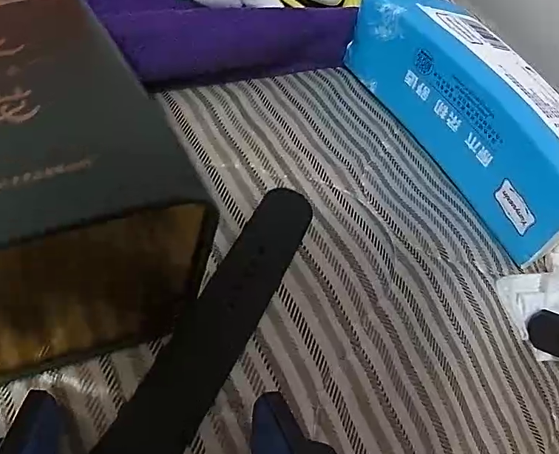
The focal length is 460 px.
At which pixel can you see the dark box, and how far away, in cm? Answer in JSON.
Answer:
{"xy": [8, 172], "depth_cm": 7.7}

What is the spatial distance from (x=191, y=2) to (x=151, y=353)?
23.0 centimetres

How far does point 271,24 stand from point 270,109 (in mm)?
44

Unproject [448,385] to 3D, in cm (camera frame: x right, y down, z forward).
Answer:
(6.5, 5.5, 15.4)

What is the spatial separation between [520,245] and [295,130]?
12.0 cm

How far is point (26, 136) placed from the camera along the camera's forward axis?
0.084 m

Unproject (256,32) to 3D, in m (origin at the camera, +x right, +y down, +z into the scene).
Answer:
(-0.006, -0.095, 0.209)

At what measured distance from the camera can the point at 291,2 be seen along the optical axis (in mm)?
251

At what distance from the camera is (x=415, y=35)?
21.1 centimetres

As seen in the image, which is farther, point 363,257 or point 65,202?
point 363,257

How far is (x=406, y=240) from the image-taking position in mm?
190

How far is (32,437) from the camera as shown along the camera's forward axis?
81mm

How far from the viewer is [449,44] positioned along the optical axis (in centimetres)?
20.2

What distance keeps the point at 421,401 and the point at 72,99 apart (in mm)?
143

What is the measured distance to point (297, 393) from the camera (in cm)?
13.4

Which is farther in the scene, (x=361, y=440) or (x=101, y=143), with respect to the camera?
(x=361, y=440)

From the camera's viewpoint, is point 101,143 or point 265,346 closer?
point 101,143

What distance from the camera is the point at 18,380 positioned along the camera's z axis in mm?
109
